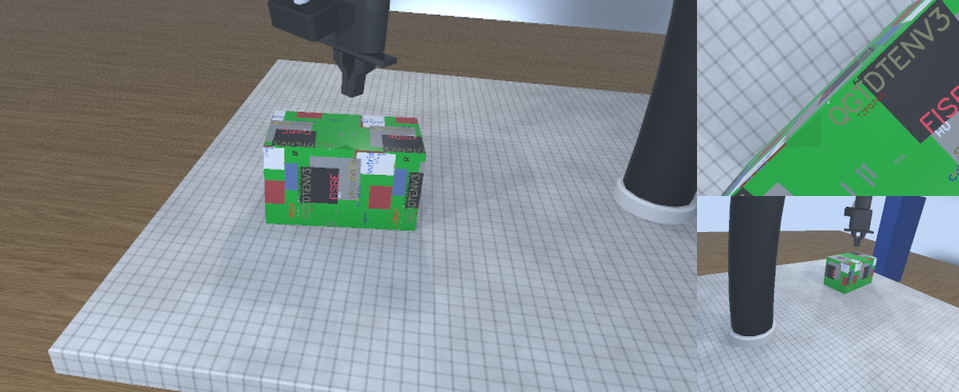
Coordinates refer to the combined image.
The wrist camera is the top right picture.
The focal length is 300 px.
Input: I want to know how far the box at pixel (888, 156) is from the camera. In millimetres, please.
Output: 123 mm
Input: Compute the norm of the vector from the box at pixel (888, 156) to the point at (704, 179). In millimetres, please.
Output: 170 mm
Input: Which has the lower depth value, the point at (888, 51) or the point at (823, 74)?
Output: The point at (888, 51)
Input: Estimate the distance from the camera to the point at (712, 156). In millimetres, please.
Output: 232 mm
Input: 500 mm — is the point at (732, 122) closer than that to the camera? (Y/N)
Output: Y
